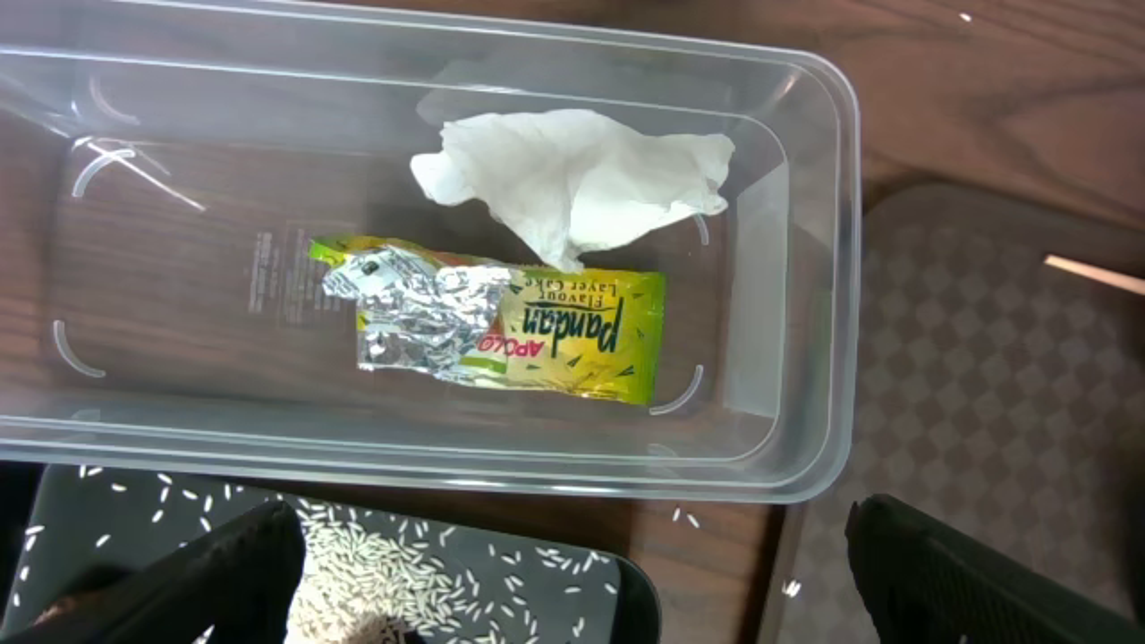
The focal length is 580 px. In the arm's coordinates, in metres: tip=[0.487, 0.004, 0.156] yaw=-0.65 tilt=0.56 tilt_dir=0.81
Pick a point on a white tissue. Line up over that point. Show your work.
White tissue: pixel (582, 181)
Spot straight below the gripper: (557, 469)
Offset right in the image ≈ 0.009 m
Offset up in the image ≈ 0.095 m
Image right, in the arm's axes = (cos(yaw), sin(yaw)) = (cos(-0.65), sin(-0.65)) = (0.796, -0.605)
Image up, in the arm's axes = (-sin(yaw), cos(yaw)) = (0.605, 0.796)
Move = offset right · image right + offset up · image up = 0.009 · (0.796, -0.605) + 0.095 · (0.605, 0.796) = (0.065, 0.070) m
Target = tip + move = (0.487, 0.004) + (0.065, 0.070) = (0.552, 0.074) m
Distance to move = √(0.065² + 0.070²) = 0.096 m
Lined up before the move (within 0.02 m)? 0.096 ≥ 0.02, so no
